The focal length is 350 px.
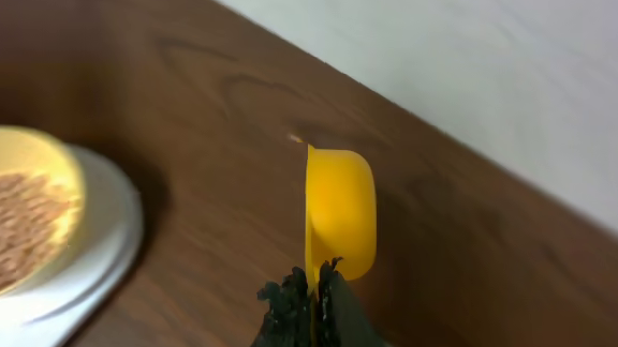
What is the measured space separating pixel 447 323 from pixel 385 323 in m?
0.062

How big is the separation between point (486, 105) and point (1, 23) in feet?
1.778

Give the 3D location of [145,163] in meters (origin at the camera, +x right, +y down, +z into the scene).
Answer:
(-0.160, -0.010, 0.337)

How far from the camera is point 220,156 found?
356mm

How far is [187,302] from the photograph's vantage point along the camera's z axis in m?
0.289

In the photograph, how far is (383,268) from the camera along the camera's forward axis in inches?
13.24

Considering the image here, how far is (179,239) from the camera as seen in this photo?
0.311 m

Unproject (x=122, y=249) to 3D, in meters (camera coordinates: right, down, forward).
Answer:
(-0.145, 0.059, 0.267)

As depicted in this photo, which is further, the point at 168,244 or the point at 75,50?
the point at 75,50

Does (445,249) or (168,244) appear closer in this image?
(168,244)

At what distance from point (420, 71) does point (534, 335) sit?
29.4cm

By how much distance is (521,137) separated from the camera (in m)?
0.391

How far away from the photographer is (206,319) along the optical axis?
28.6 centimetres

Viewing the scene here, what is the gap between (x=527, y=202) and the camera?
1.337 feet

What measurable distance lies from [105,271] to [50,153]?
93 millimetres

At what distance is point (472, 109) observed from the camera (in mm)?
396

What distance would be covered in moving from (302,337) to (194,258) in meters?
0.263

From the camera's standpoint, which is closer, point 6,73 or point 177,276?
point 177,276

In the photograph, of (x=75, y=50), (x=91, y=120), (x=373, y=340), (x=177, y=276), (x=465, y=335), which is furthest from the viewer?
(x=75, y=50)

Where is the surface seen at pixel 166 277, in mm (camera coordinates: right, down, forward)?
(-122, 90, 294)

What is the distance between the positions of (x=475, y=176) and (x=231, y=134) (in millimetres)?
286

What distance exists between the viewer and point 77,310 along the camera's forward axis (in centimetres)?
25.0

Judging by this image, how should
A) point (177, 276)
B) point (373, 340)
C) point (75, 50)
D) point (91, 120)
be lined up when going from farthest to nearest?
1. point (75, 50)
2. point (91, 120)
3. point (177, 276)
4. point (373, 340)
